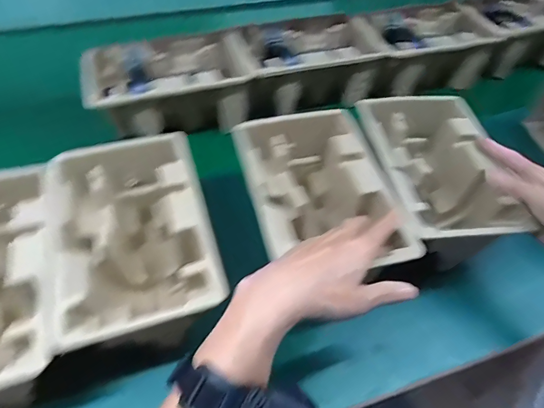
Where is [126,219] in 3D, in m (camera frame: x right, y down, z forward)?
(-0.180, 0.020, 0.468)

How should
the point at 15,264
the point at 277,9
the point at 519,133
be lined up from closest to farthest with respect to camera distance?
1. the point at 15,264
2. the point at 519,133
3. the point at 277,9

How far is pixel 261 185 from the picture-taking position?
0.42 m

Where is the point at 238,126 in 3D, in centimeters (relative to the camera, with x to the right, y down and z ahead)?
(-4.2, -9.7, 47.7)

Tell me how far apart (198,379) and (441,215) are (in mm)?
373

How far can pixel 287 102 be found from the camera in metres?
0.61

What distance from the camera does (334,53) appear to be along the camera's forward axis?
60.2 cm

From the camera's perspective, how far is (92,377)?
1.367 ft

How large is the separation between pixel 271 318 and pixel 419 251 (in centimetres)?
18.0

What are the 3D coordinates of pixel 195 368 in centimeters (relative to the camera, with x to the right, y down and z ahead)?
(-5.4, 11.5, 26.4)

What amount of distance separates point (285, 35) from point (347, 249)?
43.6 centimetres

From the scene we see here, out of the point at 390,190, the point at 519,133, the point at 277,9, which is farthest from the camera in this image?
the point at 277,9

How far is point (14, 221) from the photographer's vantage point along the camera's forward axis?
36.6 centimetres

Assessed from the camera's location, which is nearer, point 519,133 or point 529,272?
point 529,272

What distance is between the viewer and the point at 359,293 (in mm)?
301

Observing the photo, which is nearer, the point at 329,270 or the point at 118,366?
the point at 329,270

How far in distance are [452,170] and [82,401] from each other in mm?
513

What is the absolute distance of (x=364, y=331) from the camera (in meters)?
0.43

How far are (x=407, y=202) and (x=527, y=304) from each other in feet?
1.21

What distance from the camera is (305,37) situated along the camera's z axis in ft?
2.15

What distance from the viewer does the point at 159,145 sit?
1.462 feet

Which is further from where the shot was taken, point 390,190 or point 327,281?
point 390,190

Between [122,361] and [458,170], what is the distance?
0.47 metres
